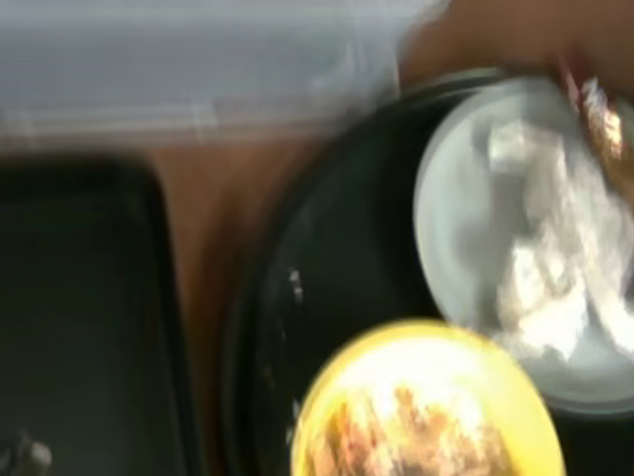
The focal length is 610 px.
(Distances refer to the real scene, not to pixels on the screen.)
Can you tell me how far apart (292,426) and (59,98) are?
0.667ft

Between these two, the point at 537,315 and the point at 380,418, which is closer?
the point at 380,418

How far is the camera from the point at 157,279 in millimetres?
312

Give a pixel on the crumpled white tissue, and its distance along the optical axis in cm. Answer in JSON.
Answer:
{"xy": [554, 236], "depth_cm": 35.0}

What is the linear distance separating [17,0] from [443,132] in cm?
21.8

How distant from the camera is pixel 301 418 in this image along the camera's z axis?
0.290 metres

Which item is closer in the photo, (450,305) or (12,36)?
(12,36)

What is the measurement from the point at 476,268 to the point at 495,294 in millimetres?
18

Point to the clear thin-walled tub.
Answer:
(83, 0)

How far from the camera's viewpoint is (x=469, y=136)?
0.357 m

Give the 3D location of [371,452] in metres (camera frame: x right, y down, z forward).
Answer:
(0.026, 0.103, 0.291)

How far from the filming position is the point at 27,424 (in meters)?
0.283

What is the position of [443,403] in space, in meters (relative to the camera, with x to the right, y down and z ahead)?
(0.061, 0.080, 0.290)

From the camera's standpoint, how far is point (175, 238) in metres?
0.321

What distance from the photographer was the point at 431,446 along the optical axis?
0.287 metres

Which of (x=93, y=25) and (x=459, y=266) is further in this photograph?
(x=459, y=266)

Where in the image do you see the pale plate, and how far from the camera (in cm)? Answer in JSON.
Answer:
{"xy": [459, 217], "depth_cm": 34.8}

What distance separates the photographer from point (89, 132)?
33.0cm

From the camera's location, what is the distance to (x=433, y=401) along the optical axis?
29.1cm

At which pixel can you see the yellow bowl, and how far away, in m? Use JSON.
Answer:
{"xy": [427, 458], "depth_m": 0.286}

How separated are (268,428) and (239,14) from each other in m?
0.189
